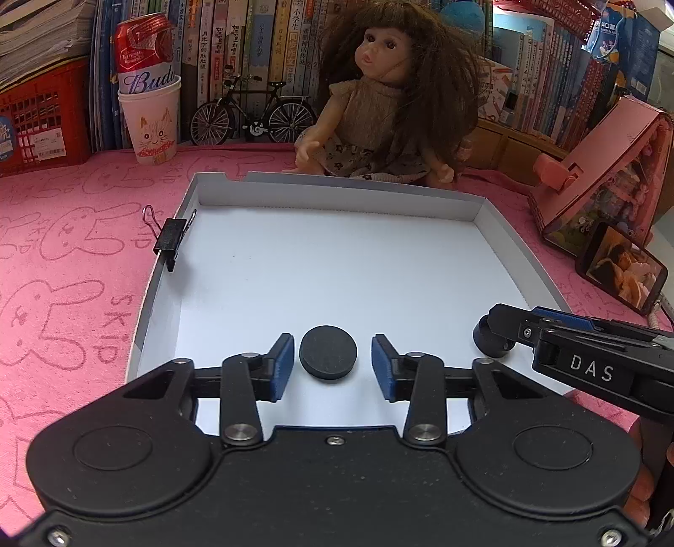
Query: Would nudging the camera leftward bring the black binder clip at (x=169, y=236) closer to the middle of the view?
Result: yes
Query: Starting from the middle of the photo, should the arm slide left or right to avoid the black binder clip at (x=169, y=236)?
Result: right
